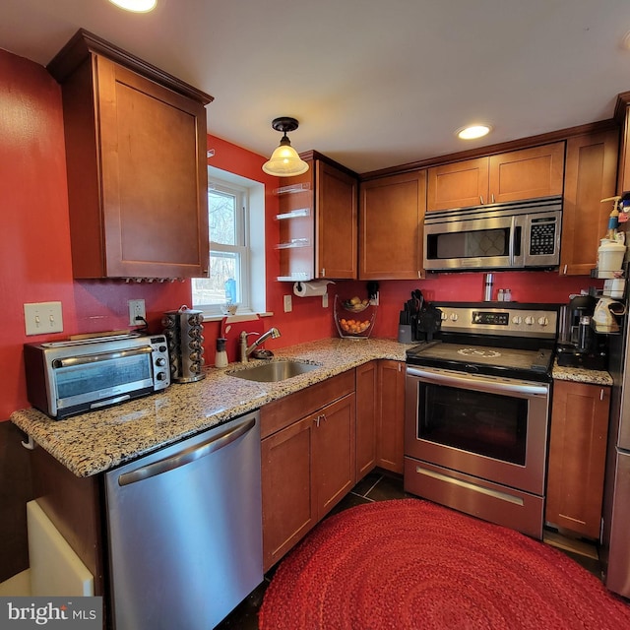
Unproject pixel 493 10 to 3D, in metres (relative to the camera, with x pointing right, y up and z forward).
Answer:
(0.57, 0.97, 1.09)

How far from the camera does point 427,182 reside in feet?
7.88

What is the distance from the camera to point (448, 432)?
6.68 ft

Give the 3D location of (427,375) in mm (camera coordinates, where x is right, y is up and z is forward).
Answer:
(671, -360, 2045)

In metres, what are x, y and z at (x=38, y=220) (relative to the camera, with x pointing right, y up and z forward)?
(-1.07, 0.37, 1.33)

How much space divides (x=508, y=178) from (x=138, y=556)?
2.58 meters

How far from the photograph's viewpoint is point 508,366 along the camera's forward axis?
183 centimetres

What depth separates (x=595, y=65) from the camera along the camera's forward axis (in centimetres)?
136

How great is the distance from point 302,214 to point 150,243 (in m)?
1.15

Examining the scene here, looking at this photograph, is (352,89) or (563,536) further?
(563,536)

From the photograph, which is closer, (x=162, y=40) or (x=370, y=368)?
(x=162, y=40)

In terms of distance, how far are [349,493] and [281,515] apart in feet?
2.50

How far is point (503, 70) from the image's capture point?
4.58 feet

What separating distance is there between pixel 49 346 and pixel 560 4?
2.01 meters

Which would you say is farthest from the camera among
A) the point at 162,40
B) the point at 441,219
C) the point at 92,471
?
the point at 441,219

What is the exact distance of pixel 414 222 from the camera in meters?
2.48

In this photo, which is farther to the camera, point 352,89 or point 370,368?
point 370,368

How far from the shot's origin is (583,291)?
2.14 m

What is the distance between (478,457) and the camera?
6.28ft

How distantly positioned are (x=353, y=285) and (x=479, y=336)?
1130 millimetres

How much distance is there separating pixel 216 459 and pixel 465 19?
67.7 inches

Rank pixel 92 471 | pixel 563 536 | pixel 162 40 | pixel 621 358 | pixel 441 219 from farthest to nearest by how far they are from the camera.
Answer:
pixel 441 219 → pixel 563 536 → pixel 621 358 → pixel 162 40 → pixel 92 471

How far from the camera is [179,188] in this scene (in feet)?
4.88
